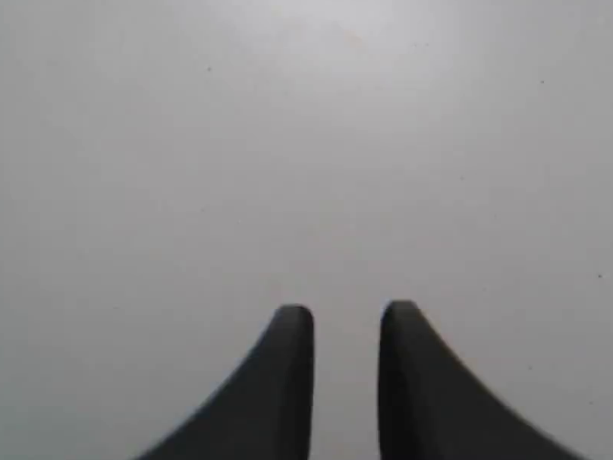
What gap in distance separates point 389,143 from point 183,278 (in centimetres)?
8.4

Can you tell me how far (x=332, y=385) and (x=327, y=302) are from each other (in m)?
0.03

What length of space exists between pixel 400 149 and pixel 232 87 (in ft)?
0.20

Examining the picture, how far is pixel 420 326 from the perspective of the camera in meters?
0.11

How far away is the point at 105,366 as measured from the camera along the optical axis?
0.770ft

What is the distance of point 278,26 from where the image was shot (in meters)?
0.24

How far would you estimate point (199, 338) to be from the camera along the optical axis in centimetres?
23.5

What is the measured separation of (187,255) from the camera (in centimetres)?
23.5

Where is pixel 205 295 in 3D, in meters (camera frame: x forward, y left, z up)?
(0.235, 0.034, -0.022)

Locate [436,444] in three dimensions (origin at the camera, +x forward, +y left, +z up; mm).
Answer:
(74, -14, -23)

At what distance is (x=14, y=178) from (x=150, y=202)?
46 mm

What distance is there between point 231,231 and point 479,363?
9.7 centimetres

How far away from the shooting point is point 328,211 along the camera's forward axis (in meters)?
0.24

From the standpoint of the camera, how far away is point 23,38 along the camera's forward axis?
235mm

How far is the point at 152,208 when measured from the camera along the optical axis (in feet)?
0.77

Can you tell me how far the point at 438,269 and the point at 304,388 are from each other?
0.483 ft

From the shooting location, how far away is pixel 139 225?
235 mm

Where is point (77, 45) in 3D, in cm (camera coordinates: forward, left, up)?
(23.5, 7.8, 6.3)
